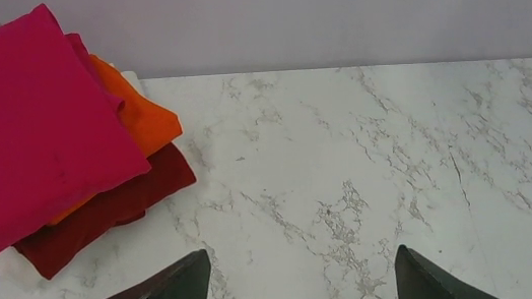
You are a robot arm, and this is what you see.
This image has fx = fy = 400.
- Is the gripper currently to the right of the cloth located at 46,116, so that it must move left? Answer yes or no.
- yes
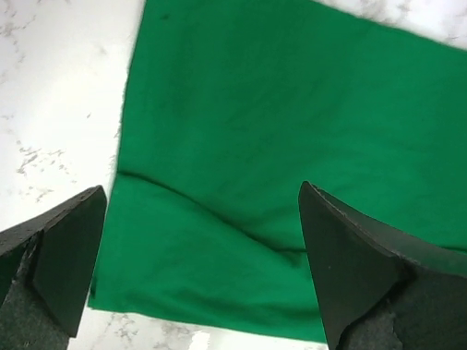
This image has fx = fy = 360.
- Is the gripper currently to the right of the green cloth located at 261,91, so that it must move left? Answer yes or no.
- no
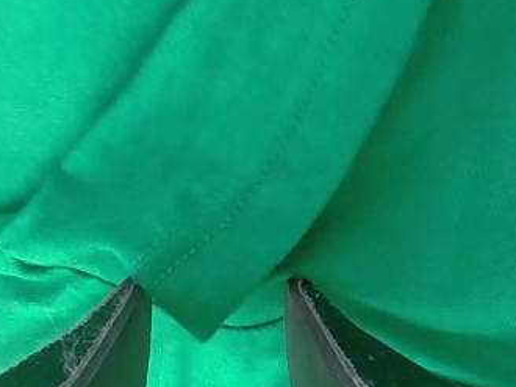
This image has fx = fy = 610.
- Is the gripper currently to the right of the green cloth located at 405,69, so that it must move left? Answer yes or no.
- no
